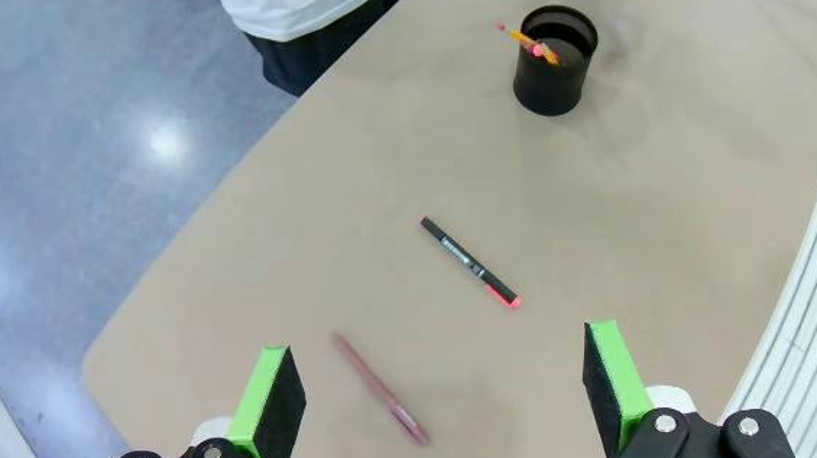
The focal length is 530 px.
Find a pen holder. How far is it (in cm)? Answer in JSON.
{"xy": [548, 90], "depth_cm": 55.4}
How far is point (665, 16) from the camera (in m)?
0.646
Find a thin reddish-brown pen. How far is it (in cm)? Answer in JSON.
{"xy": [407, 421], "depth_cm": 47.7}
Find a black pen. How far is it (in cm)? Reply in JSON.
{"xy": [493, 283], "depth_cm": 52.0}
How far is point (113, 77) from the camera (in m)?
1.864
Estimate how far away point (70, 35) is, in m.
1.993
